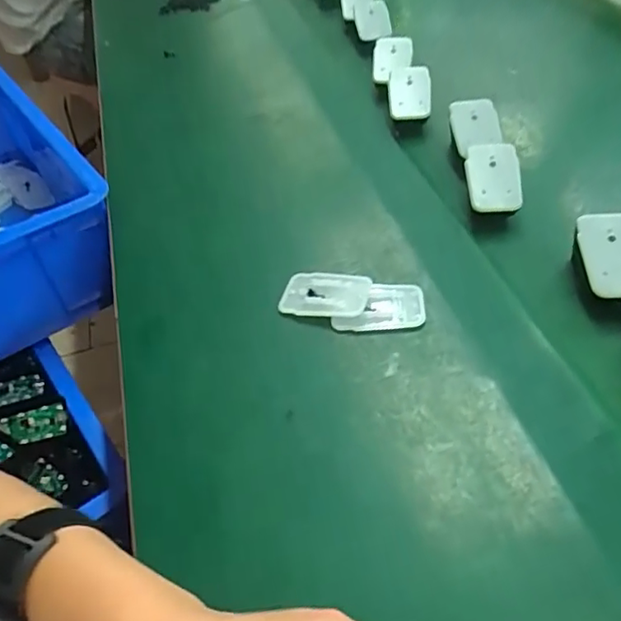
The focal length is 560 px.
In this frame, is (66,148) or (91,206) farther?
(66,148)

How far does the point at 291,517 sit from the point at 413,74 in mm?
437

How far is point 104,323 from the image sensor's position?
1.31 meters

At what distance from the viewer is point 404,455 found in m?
0.35

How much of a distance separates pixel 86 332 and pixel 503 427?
118.0cm

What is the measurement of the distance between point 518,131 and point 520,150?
2.7 cm

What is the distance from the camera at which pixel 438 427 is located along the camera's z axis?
0.35m

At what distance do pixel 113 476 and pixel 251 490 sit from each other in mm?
198

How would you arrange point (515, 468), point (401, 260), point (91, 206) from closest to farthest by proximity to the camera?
point (515, 468) → point (401, 260) → point (91, 206)

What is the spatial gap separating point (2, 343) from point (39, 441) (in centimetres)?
12.0

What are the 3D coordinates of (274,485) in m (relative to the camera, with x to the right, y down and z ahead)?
(-0.023, 0.112, 0.356)

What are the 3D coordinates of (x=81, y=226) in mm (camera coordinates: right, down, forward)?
(-221, -81, 536)

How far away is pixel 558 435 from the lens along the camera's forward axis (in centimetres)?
34.2

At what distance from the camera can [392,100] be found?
1.796ft

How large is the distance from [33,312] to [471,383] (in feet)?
1.46

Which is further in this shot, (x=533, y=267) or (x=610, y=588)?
(x=533, y=267)

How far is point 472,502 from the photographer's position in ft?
1.06

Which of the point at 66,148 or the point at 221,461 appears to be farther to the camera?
the point at 66,148

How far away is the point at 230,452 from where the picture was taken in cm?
36.9

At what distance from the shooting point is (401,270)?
44.5 cm

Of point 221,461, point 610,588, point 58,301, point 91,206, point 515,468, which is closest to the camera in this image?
point 610,588

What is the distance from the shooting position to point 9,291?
1.801ft

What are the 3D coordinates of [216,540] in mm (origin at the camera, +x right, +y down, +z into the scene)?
(-59, 143, 346)
